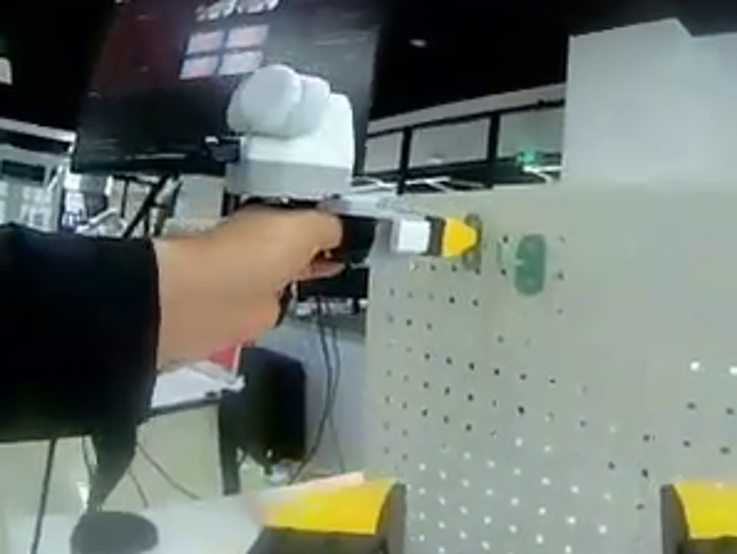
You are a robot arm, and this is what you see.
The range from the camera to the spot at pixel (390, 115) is 4.975 m.
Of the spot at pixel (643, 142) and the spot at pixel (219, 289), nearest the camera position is the spot at pixel (219, 289).
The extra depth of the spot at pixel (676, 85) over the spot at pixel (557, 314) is 2.057 m.
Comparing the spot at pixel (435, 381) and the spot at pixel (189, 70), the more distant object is the spot at pixel (189, 70).
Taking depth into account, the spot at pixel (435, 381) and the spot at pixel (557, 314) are 0.136 m apart.
